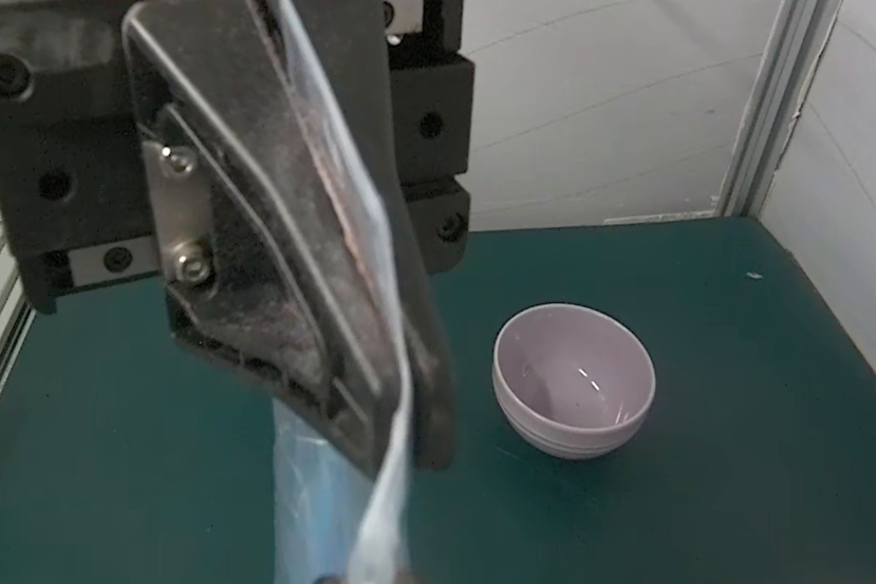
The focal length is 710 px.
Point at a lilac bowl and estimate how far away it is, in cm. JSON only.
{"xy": [576, 378], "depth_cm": 58.2}
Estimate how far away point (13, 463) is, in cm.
53.3
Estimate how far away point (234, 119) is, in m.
0.100
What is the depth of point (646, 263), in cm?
72.4
